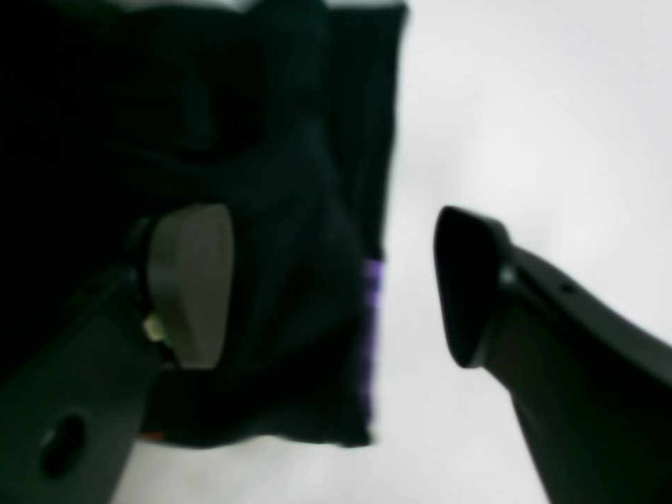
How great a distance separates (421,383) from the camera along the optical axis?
7.63 inches

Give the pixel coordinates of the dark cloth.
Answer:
[272, 211]

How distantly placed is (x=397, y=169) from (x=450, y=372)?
11.5 cm

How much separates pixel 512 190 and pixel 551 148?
0.133 feet

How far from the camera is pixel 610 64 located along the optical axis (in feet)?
0.847

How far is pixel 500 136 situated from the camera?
0.236 meters

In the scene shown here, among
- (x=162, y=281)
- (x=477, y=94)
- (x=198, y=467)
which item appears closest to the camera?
(x=162, y=281)

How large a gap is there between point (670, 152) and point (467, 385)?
0.198 metres

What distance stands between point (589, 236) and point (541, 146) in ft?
0.199

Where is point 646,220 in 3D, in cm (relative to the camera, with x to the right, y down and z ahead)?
(18.1, -1.9, 22.6)

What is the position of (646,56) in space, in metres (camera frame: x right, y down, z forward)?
(0.211, -0.133, 0.262)

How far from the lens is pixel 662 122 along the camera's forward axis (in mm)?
247

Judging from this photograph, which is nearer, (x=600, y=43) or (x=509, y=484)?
(x=509, y=484)

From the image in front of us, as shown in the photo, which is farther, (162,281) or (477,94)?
(477,94)

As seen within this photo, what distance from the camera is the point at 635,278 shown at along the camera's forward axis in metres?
0.215

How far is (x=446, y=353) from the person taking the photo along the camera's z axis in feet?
0.652

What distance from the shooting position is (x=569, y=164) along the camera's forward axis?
9.18 inches

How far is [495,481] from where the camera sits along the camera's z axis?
182 mm
